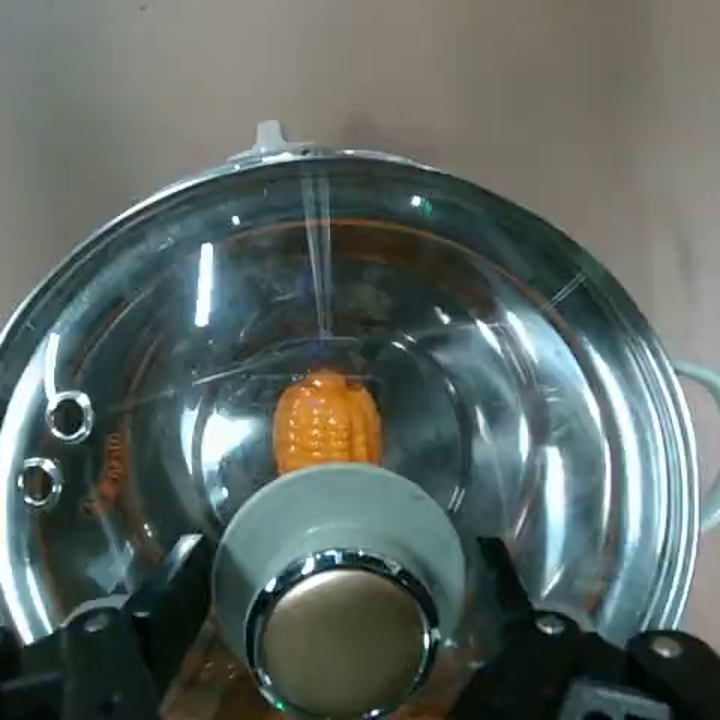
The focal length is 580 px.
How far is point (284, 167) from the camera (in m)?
0.173
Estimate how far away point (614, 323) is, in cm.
18.3
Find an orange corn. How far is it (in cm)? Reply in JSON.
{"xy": [327, 420], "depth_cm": 23.2}
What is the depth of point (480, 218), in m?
0.178
